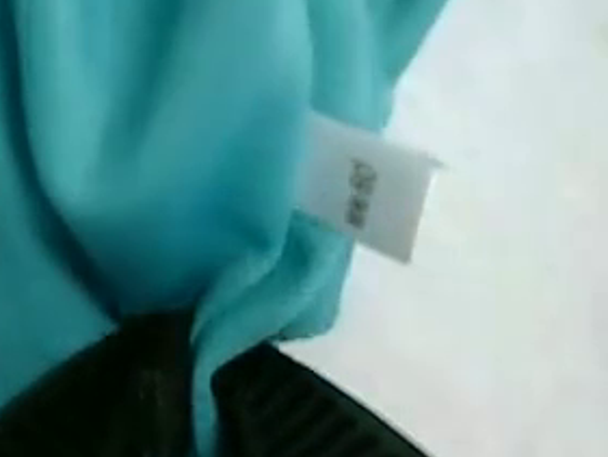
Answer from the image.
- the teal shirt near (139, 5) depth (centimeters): 12
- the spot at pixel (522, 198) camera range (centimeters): 12
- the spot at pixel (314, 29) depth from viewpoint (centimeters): 12
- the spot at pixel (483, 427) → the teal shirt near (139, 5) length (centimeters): 7
